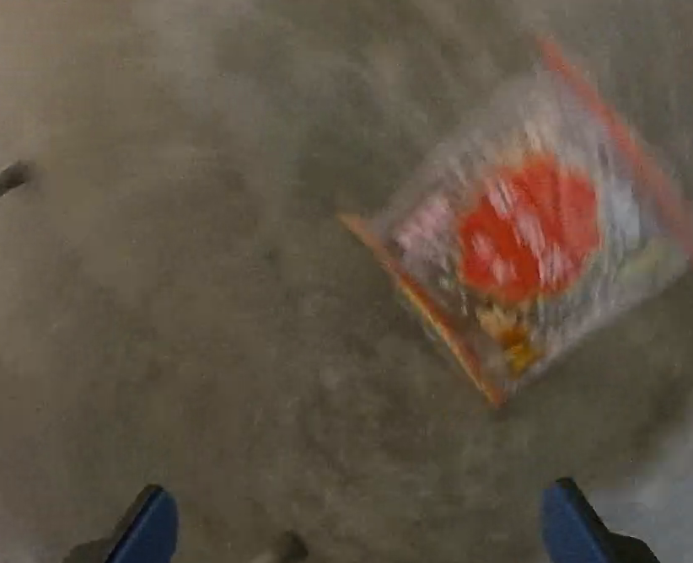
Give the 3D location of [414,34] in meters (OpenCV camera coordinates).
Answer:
(0.029, -0.113, 0.217)

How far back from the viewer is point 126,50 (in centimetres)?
28.7

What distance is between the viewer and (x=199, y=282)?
0.897 feet

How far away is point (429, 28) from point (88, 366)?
28.5 centimetres

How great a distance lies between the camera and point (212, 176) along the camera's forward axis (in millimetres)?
265

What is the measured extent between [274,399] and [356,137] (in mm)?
135

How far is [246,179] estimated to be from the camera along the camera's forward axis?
10.12 inches

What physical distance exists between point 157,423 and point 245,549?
9.4cm

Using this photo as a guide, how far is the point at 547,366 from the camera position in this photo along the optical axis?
8.19 inches

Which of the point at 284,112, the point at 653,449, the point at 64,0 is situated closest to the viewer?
the point at 653,449

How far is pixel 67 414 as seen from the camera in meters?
0.33

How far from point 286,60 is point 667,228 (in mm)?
189

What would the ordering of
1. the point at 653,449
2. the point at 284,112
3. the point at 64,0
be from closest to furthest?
the point at 653,449, the point at 284,112, the point at 64,0

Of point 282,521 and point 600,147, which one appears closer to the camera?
point 600,147

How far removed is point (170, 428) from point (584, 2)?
313mm

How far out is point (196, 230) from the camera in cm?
27.1

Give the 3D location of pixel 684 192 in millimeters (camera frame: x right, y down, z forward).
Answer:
(136, -42, 180)

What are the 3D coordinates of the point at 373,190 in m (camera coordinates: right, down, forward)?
(0.012, -0.041, 0.232)

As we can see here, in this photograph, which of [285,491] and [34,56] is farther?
[34,56]

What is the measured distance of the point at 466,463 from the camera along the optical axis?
227 millimetres

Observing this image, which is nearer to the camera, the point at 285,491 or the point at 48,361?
the point at 285,491

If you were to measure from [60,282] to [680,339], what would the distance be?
36.1 centimetres

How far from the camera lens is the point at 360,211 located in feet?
0.77
